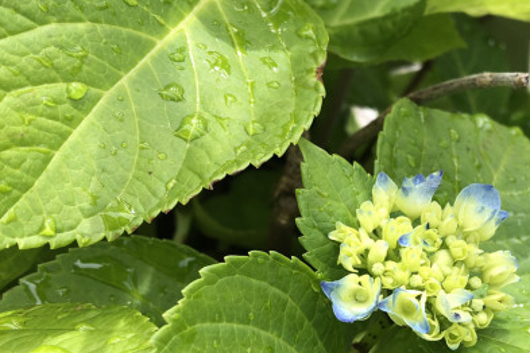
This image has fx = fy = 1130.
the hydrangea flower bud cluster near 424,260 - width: 1.8 in
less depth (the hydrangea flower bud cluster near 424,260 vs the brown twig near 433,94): the hydrangea flower bud cluster
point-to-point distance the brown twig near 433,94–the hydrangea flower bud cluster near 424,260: 2.9 in
